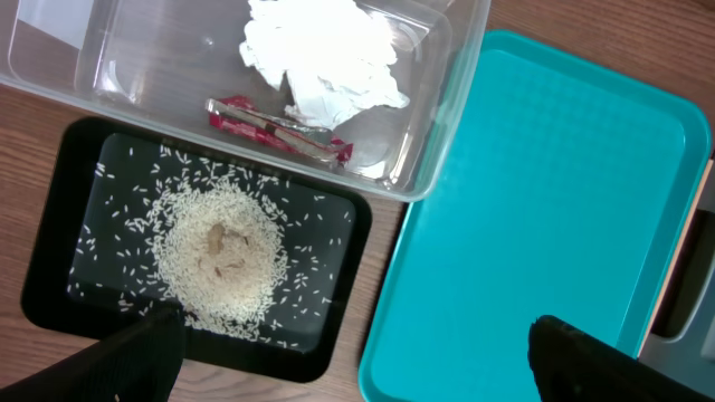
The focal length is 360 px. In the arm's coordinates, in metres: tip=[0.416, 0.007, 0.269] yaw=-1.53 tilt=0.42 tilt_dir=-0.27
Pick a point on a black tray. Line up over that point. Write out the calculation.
Black tray: pixel (75, 310)
Where the gripper would land: (320, 218)
Gap right in the image ≈ -0.233 m
Gap up in the image ≈ -0.088 m
Image right, in the arm's axes = (cos(yaw), sin(yaw)) = (cos(-1.53), sin(-1.53)) = (0.041, -0.999)
Image up, in the arm's axes = (-sin(yaw), cos(yaw)) = (0.999, 0.041)
Move = gap right · image right + gap up · image up = -0.233 · (0.041, -0.999) + (-0.088) · (0.999, 0.041) = (-0.097, 0.229) m
Target = tip + move = (0.416, 0.007) + (-0.097, 0.229) = (0.319, 0.236) m
Distance to move = √((-0.097)² + 0.229²) = 0.249 m
Lined up before moving (within 0.02 m)? 0.249 ≥ 0.02, so no
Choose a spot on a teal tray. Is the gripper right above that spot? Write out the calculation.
Teal tray: pixel (542, 230)
Where the gripper would land: (320, 218)
Gap right in the image ≈ 0.241 m
Gap up in the image ≈ -0.013 m
Image right, in the arm's axes = (cos(yaw), sin(yaw)) = (cos(-1.53), sin(-1.53)) = (0.041, -0.999)
Image up, in the arm's axes = (-sin(yaw), cos(yaw)) = (0.999, 0.041)
Move = gap right · image right + gap up · image up = 0.241 · (0.041, -0.999) + (-0.013) · (0.999, 0.041) = (-0.003, -0.241) m
Target = tip + move = (0.416, 0.007) + (-0.003, -0.241) = (0.413, -0.234) m
Distance to move = √((-0.003)² + (-0.241)²) = 0.241 m
Lined up (within 0.02 m)? 0.241 ≥ 0.02, so no
